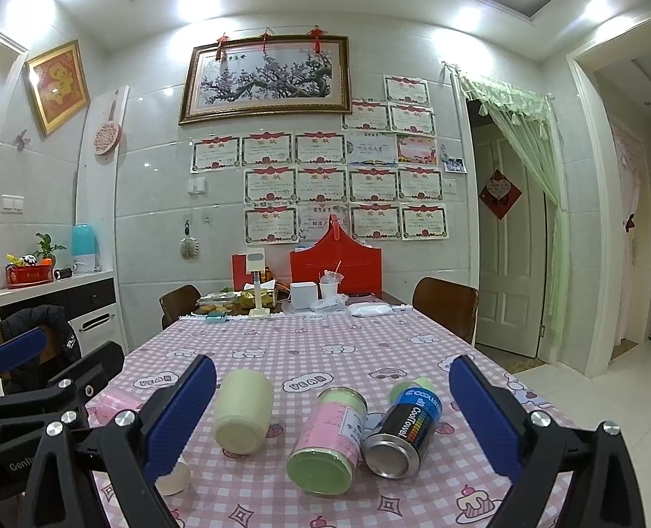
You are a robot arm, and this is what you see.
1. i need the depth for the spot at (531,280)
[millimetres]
About 1902 mm.
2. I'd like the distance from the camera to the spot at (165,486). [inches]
About 7.9 in.
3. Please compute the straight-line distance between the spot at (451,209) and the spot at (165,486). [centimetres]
About 169.5 cm.
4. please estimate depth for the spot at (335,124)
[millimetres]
About 1458 mm.
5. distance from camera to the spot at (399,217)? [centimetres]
About 152.2 cm.
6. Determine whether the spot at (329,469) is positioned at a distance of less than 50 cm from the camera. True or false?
True.
